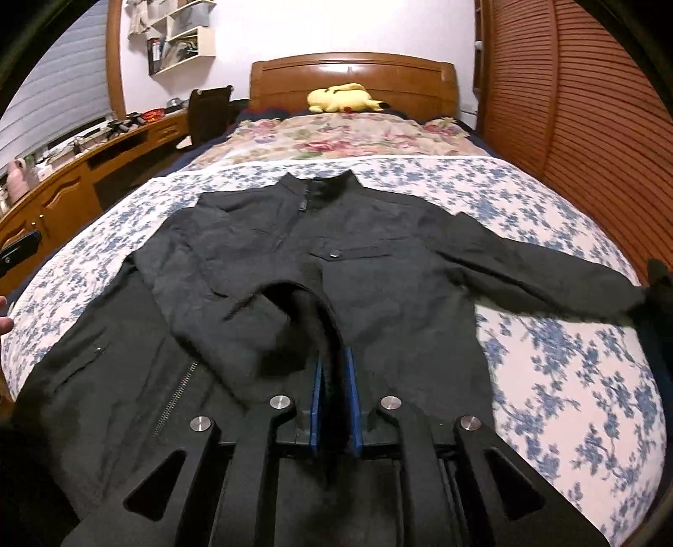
**Is it the case that pixel (128, 310) lies farther from the camera than pixel (181, 393)? Return a boolean.**
True

**Find the depth of pixel (447, 301). Use centimeters.**
30.3 centimetres.

**is pixel (230, 153) more distant from the lens than pixel (454, 120)
Return a boolean.**
False

**Estimate the distance that separates pixel (230, 153) and pixel (454, 120). Use centimeters.**
125.1 centimetres.

